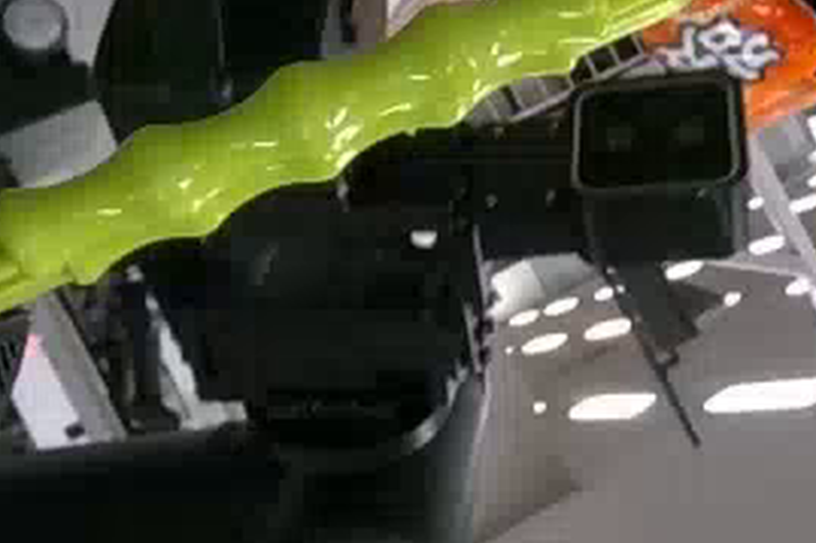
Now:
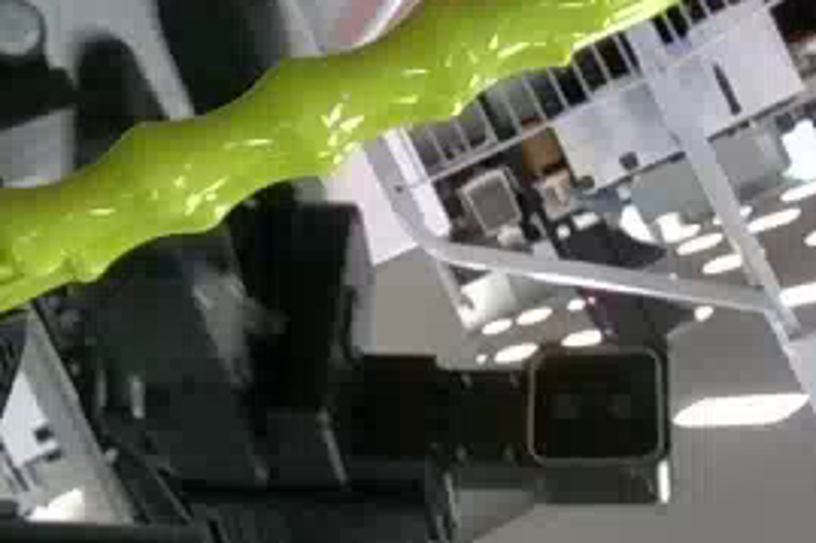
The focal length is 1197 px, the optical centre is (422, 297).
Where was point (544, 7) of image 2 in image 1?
moved
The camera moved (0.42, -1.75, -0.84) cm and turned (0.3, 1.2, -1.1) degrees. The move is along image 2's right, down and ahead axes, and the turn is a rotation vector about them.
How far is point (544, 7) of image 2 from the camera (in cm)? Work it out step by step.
In image 1: it moved, so can't triangulate
Depth by eye ≈ 13.0 cm
